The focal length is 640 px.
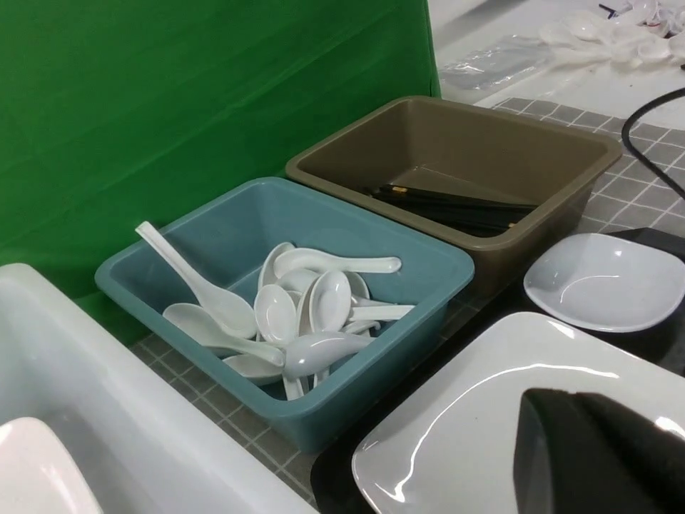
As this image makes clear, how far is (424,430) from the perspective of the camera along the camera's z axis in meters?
0.505

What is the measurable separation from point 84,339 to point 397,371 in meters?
0.242

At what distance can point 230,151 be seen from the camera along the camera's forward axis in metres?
0.697

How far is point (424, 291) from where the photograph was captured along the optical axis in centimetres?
58.8

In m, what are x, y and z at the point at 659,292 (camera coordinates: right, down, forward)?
(0.279, 0.031, 0.576)

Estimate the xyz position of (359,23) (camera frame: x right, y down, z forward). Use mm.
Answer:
(19, -274, 763)

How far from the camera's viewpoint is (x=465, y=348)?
1.825ft

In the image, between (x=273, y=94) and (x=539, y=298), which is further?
(x=273, y=94)

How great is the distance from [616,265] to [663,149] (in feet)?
0.777

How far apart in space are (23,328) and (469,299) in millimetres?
400

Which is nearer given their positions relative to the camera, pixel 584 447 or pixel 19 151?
pixel 584 447

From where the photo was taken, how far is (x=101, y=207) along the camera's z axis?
0.613 metres

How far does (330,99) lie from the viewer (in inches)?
30.43

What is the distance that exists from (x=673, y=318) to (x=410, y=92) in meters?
0.453

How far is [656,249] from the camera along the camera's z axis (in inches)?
24.12

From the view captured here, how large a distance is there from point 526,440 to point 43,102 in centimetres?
54.3

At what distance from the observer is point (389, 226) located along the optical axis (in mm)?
611

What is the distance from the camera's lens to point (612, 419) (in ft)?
0.340

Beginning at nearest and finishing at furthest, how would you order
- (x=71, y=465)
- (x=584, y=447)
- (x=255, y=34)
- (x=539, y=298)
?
(x=584, y=447) < (x=71, y=465) < (x=539, y=298) < (x=255, y=34)

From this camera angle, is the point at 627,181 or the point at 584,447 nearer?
the point at 584,447

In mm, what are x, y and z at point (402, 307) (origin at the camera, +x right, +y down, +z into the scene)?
(55, 46, 594)

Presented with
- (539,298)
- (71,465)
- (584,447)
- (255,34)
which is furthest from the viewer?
(255,34)

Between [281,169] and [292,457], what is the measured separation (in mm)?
361
